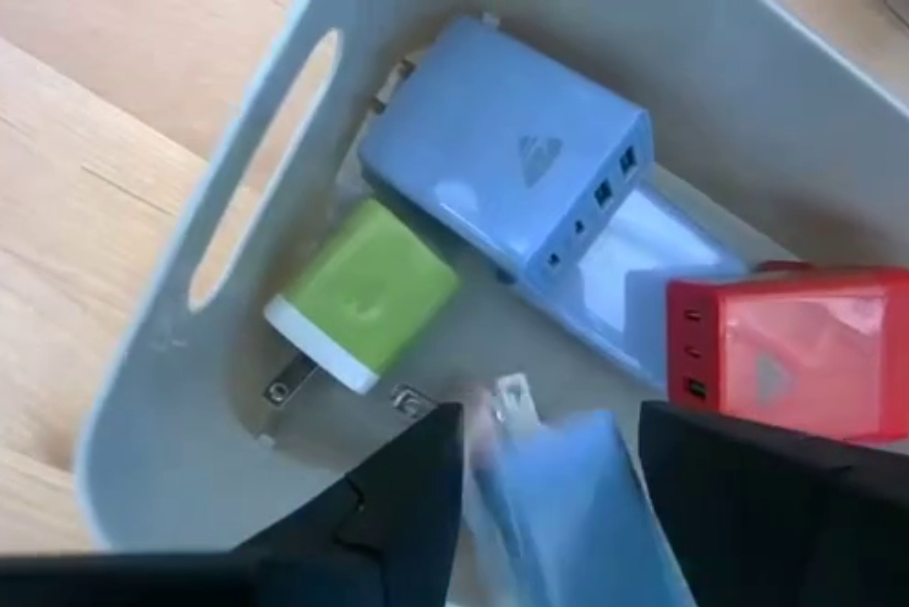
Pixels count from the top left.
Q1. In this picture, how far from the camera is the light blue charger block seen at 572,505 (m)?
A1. 0.096 metres.

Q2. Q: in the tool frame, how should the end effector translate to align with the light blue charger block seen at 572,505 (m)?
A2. Right: 0.001 metres and down: 0.005 metres.

